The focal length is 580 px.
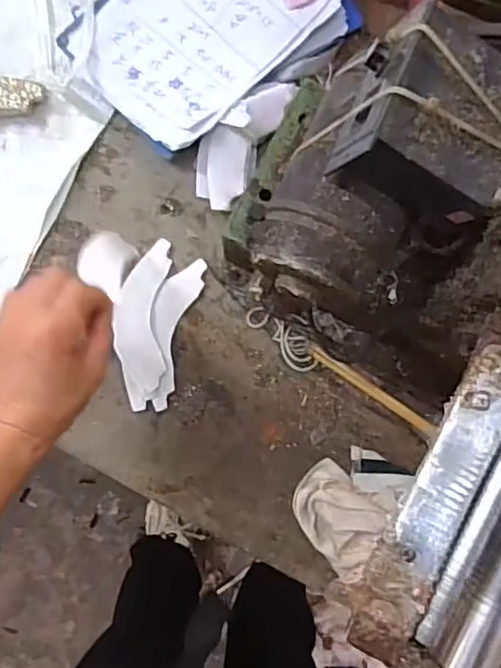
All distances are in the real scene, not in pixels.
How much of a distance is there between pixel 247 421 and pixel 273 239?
0.632 ft

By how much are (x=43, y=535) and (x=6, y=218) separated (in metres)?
0.85

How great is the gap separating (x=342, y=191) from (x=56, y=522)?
103.6 cm

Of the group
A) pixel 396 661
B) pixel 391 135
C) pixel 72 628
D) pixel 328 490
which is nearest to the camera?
pixel 396 661

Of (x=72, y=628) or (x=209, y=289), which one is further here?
(x=72, y=628)

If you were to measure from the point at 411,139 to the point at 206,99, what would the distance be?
0.26 metres

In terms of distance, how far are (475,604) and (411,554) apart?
0.04 m

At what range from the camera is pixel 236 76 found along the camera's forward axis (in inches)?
20.53

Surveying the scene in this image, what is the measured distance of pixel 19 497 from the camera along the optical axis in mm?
1158

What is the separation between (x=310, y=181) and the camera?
37.6 cm

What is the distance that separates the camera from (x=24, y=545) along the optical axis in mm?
1162

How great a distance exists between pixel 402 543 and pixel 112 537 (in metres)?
0.99

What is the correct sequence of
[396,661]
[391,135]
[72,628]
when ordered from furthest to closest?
1. [72,628]
2. [391,135]
3. [396,661]

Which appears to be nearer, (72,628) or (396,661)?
(396,661)

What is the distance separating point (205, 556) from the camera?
1172 mm

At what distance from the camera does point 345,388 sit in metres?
0.52

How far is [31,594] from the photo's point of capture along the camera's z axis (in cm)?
116.6

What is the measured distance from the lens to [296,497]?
49.9cm

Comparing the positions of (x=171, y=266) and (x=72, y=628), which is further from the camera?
(x=72, y=628)

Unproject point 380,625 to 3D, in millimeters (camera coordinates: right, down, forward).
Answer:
(67, 150, 287)

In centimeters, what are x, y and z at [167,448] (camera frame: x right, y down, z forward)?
(-7.3, 10.2, 50.5)

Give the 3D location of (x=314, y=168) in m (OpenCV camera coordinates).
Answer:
(0.042, -0.106, 0.381)

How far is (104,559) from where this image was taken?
45.63 inches
